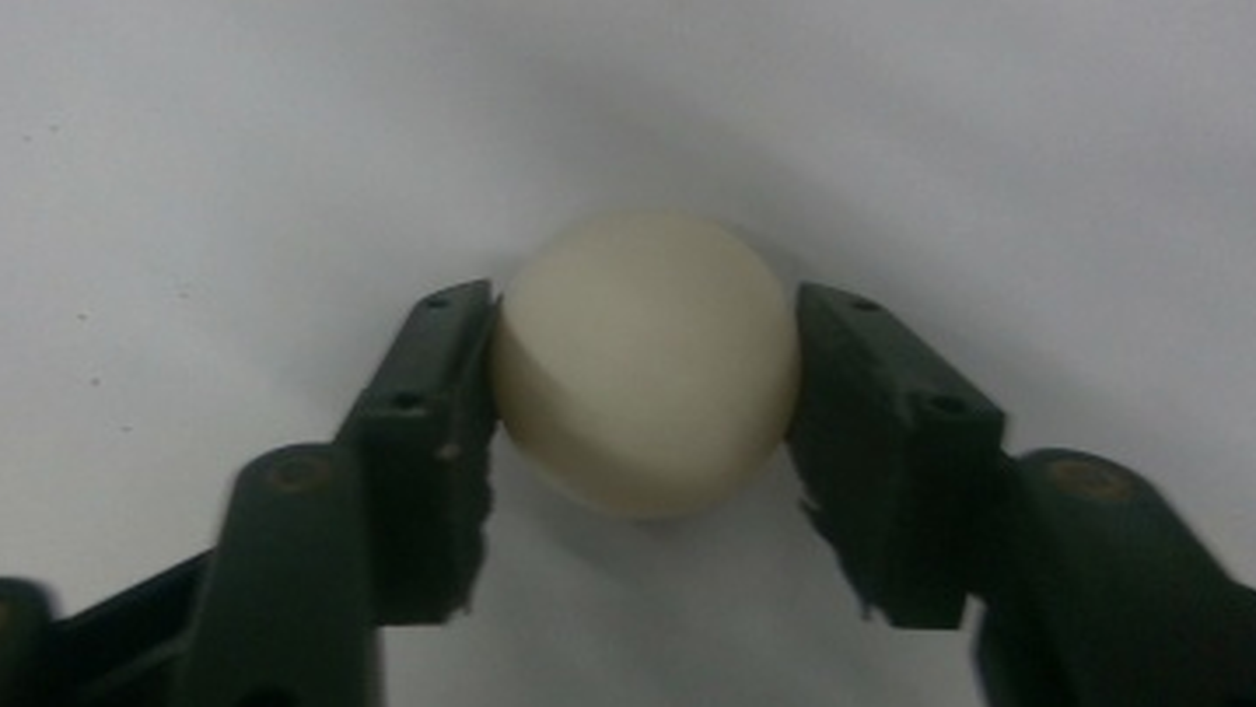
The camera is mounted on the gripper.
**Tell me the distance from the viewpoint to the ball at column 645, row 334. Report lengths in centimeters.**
8.4 centimeters

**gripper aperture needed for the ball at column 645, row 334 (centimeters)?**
3.6 centimeters

